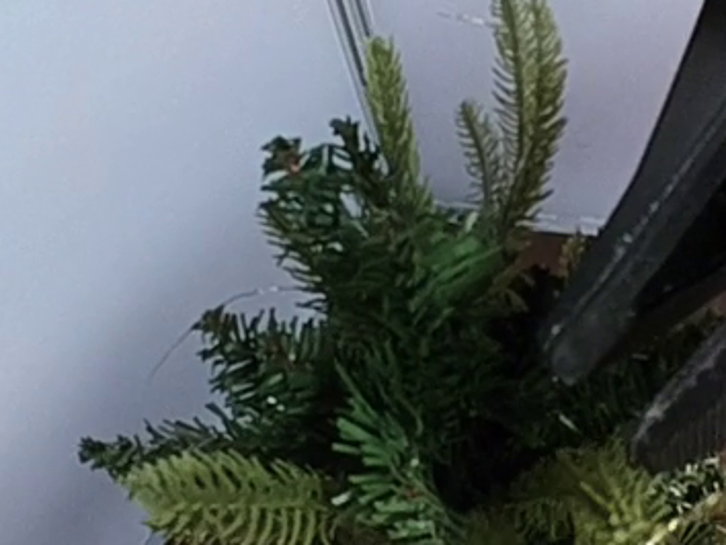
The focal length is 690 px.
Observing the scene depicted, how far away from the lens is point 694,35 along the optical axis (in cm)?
11.1

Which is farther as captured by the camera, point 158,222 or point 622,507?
point 158,222

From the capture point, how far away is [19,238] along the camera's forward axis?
500 mm

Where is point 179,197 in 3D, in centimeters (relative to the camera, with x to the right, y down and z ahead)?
(-17.3, -7.0, 63.3)

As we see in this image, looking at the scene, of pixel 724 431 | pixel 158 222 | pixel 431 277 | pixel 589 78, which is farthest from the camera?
pixel 589 78

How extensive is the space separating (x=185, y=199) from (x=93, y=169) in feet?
0.351

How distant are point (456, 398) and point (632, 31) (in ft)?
1.963

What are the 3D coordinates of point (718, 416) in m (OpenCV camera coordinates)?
(0.054, 0.022, 0.094)

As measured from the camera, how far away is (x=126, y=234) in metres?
0.587

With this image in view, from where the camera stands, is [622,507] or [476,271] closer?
[622,507]

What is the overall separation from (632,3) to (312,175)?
1.877 feet

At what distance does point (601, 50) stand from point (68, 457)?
64.3cm

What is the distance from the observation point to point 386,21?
78.2cm

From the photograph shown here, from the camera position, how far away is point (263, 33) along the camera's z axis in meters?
0.691

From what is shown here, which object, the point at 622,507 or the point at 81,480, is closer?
the point at 622,507

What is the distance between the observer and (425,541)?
12.6 centimetres

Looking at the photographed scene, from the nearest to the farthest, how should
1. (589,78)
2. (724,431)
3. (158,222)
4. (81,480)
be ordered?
1. (724,431)
2. (81,480)
3. (158,222)
4. (589,78)

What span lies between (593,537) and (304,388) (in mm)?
92

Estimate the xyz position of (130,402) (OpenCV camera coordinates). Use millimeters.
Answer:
(-214, 115, 601)

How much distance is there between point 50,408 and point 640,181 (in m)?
0.539

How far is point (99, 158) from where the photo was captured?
556mm

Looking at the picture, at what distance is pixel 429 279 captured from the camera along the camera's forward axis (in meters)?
0.154

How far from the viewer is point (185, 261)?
0.646 meters
